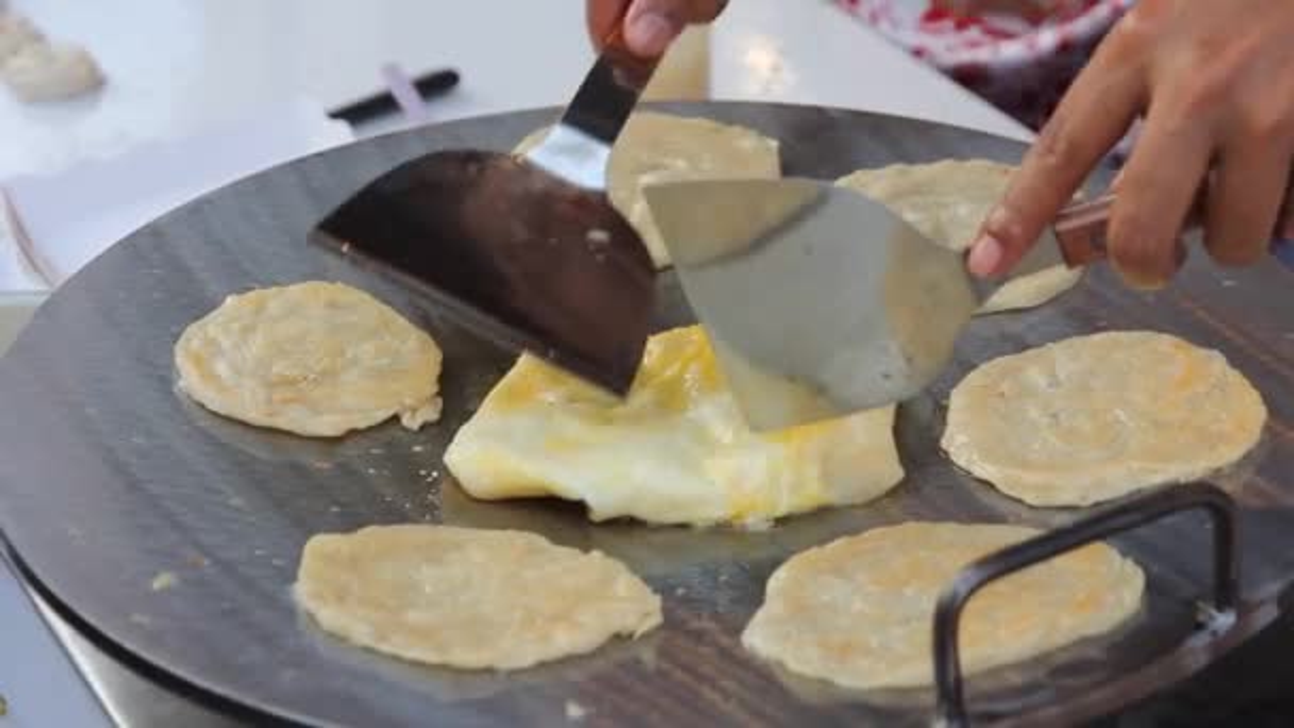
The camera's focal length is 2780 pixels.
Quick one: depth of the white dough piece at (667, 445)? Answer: The camera is 114.7 cm from the white dough piece at (667, 445).
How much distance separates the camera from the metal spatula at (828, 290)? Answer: 111.9 cm, roughly.
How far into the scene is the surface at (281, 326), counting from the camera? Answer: It's 124.0 cm away.
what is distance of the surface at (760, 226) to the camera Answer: Maybe 111.2 cm.
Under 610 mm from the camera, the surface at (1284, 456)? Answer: no
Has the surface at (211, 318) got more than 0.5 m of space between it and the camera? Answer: yes
